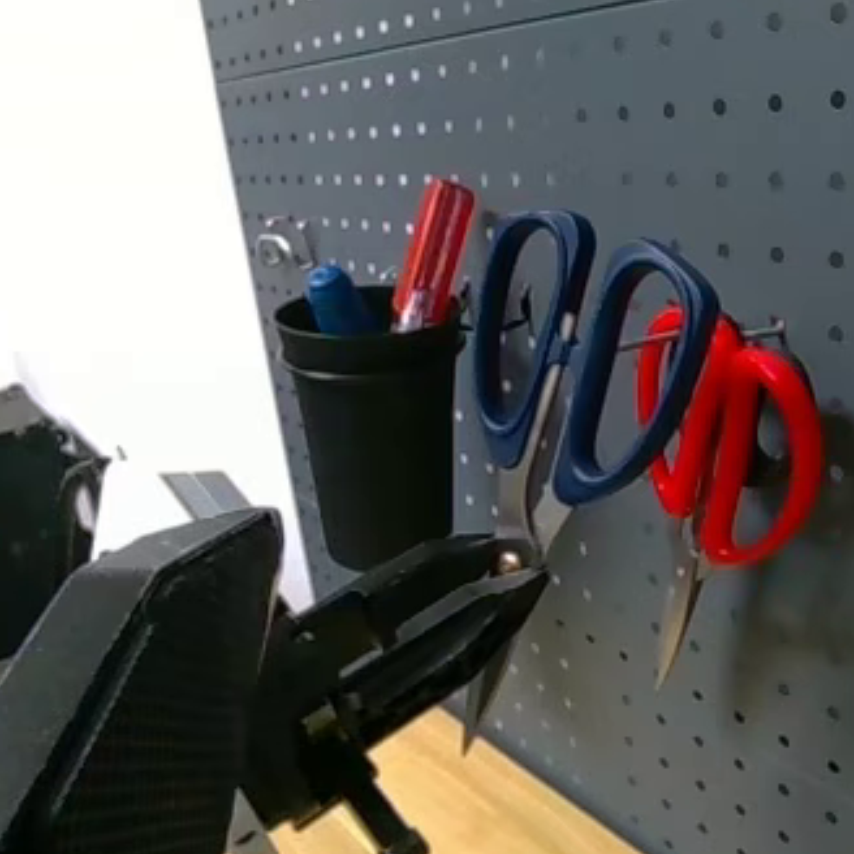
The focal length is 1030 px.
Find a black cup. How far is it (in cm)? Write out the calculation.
Position in the image: (373, 391)
Edges: (309, 439), (451, 406)
Size in pixels = √((451 − 309)² + (439 − 406)²) = 146 px
Physical size ≈ 6.5 cm
Distance = focal length × physical size / size in pixels = 1030 × 6.5 / 146 = 45.9 cm
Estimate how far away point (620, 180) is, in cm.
40.2
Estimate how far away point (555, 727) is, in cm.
59.4
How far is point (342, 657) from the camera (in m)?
0.296
